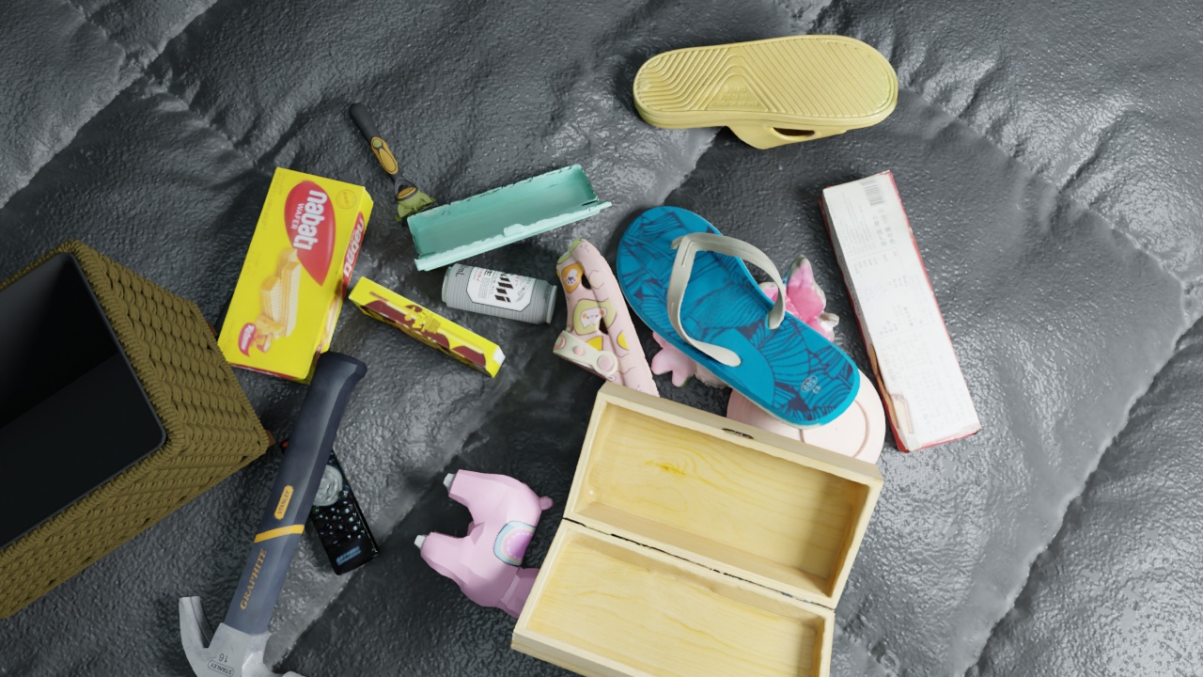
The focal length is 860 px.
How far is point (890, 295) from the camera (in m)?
0.83
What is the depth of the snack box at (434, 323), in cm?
82.7
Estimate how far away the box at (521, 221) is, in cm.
82.9
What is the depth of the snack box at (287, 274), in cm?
84.3
